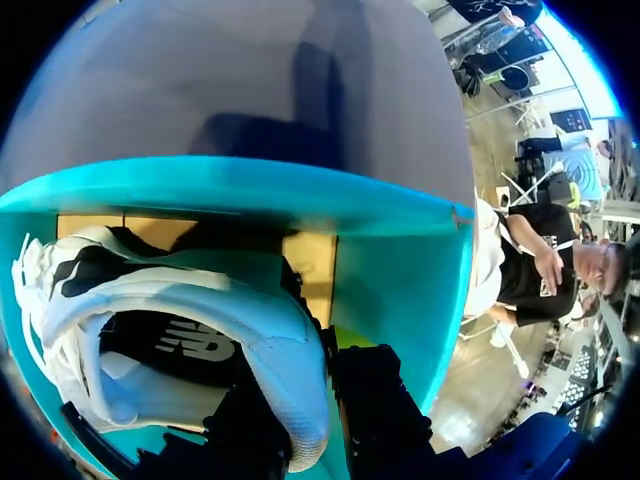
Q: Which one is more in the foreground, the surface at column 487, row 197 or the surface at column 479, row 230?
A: It looks like the surface at column 479, row 230 is nearer.
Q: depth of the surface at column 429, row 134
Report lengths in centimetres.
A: I'd estimate 23.0 centimeters.
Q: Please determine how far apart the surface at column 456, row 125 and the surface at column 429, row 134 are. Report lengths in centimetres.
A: Best guess: 8.8 centimeters.
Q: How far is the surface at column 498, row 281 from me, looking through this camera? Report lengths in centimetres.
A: The depth is 28.8 centimeters.
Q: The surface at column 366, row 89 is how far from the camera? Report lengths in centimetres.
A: I'd say 20.1 centimeters.
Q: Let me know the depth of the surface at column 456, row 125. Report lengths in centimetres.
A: Somewhere near 24.9 centimeters.
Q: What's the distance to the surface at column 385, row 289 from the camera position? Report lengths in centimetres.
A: Somewhere near 11.7 centimeters.
